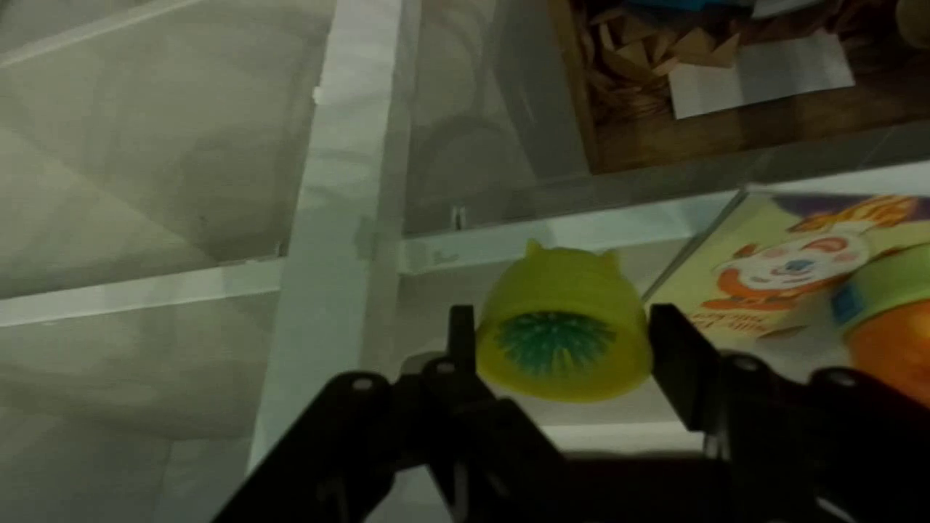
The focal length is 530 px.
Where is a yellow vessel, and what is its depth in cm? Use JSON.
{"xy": [561, 290], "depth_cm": 15.7}
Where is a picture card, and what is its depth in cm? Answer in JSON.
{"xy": [792, 265], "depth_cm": 23.2}
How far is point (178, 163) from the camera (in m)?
0.661
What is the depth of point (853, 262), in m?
0.226
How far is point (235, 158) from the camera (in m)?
0.649
